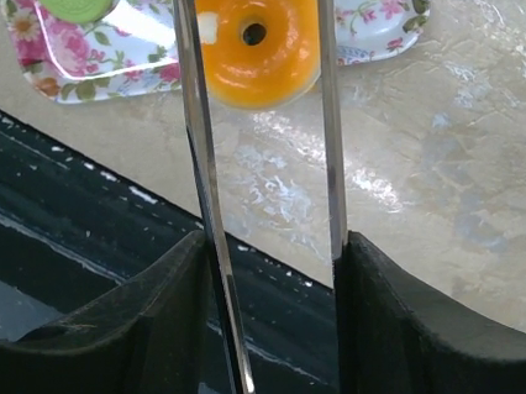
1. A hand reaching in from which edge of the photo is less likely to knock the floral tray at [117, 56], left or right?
right
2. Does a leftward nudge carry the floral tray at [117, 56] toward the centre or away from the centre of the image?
away from the centre
